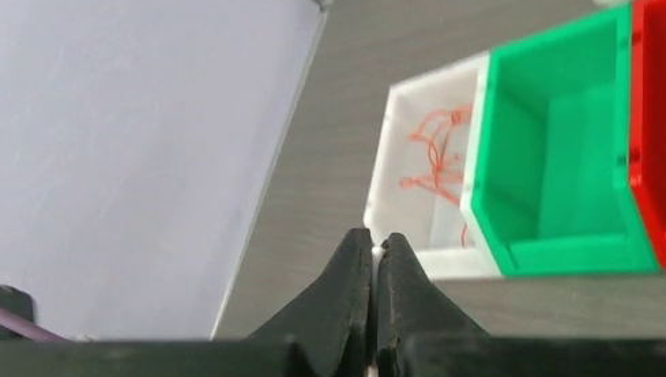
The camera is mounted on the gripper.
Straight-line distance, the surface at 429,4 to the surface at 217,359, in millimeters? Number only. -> 730
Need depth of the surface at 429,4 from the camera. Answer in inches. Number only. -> 28.1
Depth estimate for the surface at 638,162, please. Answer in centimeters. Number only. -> 33.9
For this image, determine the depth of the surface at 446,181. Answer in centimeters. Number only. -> 57.3
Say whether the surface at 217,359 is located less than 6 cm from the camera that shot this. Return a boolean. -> True
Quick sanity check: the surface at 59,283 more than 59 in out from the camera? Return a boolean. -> False
